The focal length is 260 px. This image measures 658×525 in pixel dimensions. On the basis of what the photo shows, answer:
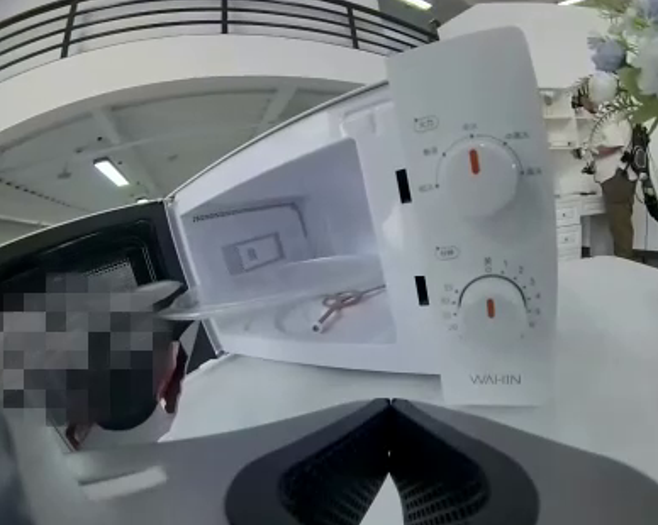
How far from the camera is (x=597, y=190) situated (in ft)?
5.210

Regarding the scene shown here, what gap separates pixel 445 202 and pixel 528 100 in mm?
64

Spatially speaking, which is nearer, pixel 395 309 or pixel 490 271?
pixel 490 271

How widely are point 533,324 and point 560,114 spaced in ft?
9.542

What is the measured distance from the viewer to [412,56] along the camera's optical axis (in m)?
0.108

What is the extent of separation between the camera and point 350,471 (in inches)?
2.90

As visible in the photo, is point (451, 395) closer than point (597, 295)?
Yes

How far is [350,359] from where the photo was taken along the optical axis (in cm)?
24.0

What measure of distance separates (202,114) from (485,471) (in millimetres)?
3185

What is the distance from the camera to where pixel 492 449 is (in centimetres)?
5.4

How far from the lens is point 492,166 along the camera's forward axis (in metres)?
0.090

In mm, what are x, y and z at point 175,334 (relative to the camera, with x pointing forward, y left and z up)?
(193, 122, -53)

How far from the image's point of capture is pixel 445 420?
2.94 inches

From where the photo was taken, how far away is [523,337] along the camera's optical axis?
111 millimetres

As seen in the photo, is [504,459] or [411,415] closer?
[504,459]

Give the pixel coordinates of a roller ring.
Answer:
[334,305]

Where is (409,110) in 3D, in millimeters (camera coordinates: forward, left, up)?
(117, -37, 78)

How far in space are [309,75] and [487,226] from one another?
2.759 meters
